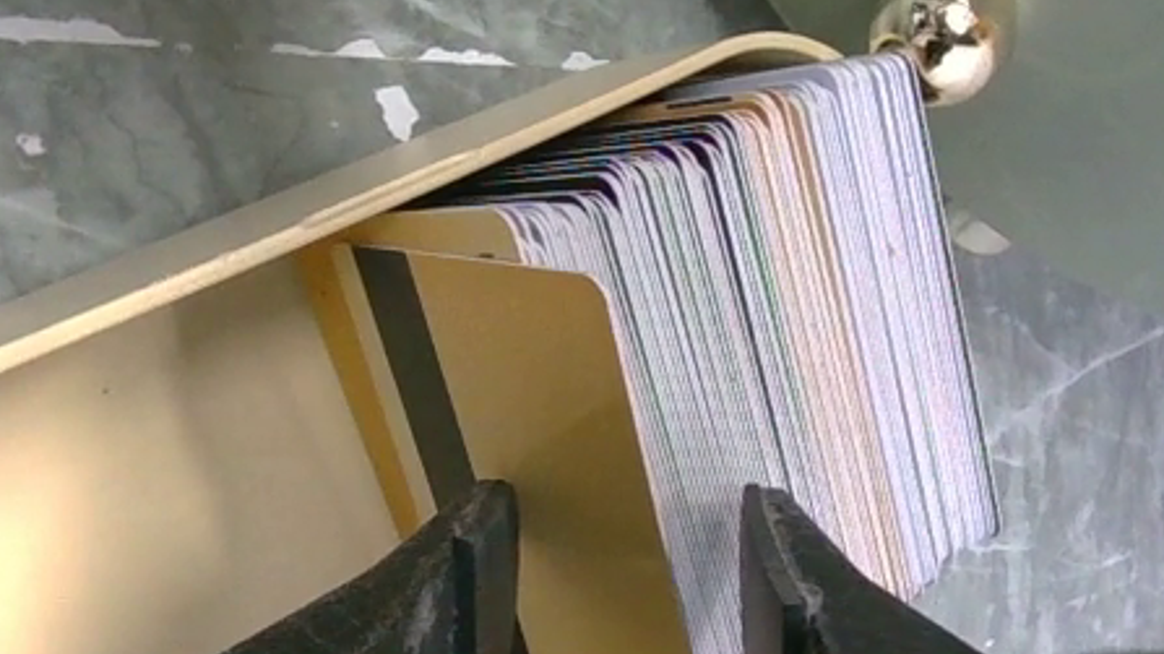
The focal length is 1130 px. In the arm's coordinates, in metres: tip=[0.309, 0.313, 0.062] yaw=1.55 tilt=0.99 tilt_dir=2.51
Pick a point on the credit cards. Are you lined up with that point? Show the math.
Credit cards: pixel (800, 298)
Spot straight below the gripper: (628, 511)
Gap right in the picture ~ 0.025 m
Gap up in the picture ~ 0.028 m
Picture right, in the arm's axes = (cos(yaw), sin(yaw)) = (cos(1.55), sin(1.55)) = (0.021, 1.000)
Picture up, in the arm's axes = (-sin(yaw), cos(yaw)) = (-1.000, 0.021)
Move = gap right * picture right + gap up * picture up = 0.025 * (0.021, 1.000) + 0.028 * (-1.000, 0.021) = (-0.027, 0.026) m
Goal = tip + move = (0.309, 0.313) + (-0.027, 0.026) = (0.282, 0.339) m
Length of the move = sqrt((-0.027)**2 + 0.026**2) = 0.037 m
Lined up (within 0.02 m)? 0.037 >= 0.02, so no
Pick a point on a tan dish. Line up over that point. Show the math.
Tan dish: pixel (69, 506)
Spot straight below the gripper: (628, 511)
Gap right in the picture ~ -0.056 m
Gap up in the picture ~ 0.000 m
Picture right, in the arm's axes = (cos(yaw), sin(yaw)) = (cos(1.55), sin(1.55)) = (0.021, 1.000)
Picture up, in the arm's axes = (-sin(yaw), cos(yaw)) = (-1.000, 0.021)
Move = gap right * picture right + gap up * picture up = -0.056 * (0.021, 1.000) + 0.000 * (-1.000, 0.021) = (-0.001, -0.056) m
Goal = tip + move = (0.309, 0.313) + (-0.001, -0.056) = (0.308, 0.257) m
Length of the move = sqrt((-0.001)**2 + (-0.056)**2) = 0.056 m
Lined up to begin with (within 0.02 m)? 0.056 >= 0.02, so no
